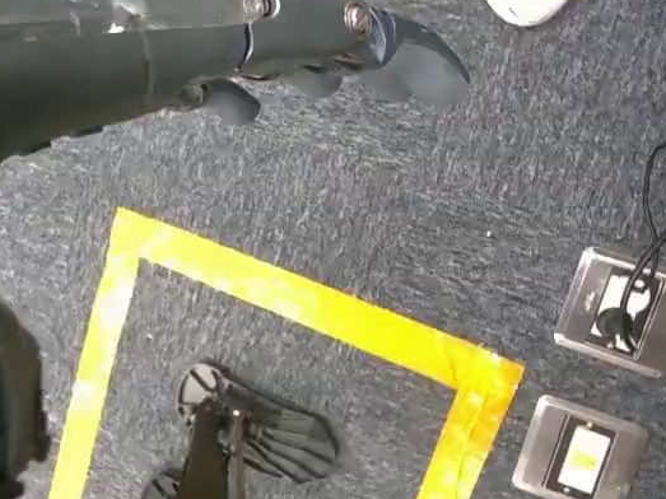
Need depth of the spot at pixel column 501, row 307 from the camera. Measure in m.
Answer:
approx. 0.576 m
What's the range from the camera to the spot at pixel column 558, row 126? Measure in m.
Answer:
approx. 0.541 m
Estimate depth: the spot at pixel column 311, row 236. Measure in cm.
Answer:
approx. 63.7 cm
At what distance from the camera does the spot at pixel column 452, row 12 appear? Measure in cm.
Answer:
approx. 56.7 cm
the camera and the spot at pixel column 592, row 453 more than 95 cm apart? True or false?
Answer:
false
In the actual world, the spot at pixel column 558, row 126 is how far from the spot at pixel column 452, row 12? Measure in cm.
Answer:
approx. 16.2 cm
